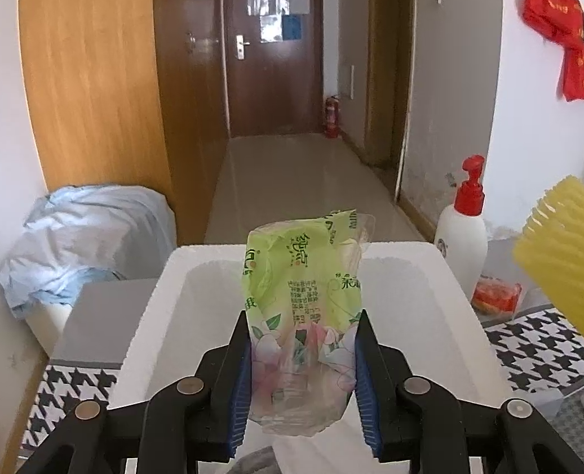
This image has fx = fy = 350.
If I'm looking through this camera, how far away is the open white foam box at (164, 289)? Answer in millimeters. 192 mm
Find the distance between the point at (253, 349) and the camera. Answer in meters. 0.104 m
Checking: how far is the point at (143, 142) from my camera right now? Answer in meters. 1.188 m
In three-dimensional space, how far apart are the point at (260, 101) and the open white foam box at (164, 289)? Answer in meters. 3.641 m
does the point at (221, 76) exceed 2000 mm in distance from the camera Yep
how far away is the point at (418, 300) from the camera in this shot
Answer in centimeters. 20.1 cm
